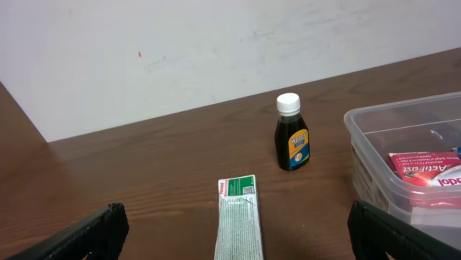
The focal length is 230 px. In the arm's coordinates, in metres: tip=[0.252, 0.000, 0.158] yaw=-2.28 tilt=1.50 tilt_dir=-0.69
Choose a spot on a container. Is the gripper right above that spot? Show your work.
Container: pixel (415, 125)
Spot straight below the gripper: below the image
Gap right in the image ≈ 0.200 m
Gap up in the image ≈ 0.173 m
Image right, in the arm's axes = (cos(yaw), sin(yaw)) = (cos(-2.28), sin(-2.28)) = (-0.651, -0.759)
Image up, in the arm's axes = (-sin(yaw), cos(yaw)) = (0.759, -0.651)
Move = gap right · image right + gap up · image up = 0.200 · (-0.651, -0.759) + 0.173 · (0.759, -0.651) = (0.001, -0.264) m
New position = tip + move = (0.252, 0.000) + (0.001, -0.264) = (0.253, -0.264) m
Length of the move = √(0.001² + (-0.264)²) = 0.264 m
Lined up (within 0.02 m)? 0.264 ≥ 0.02, so no
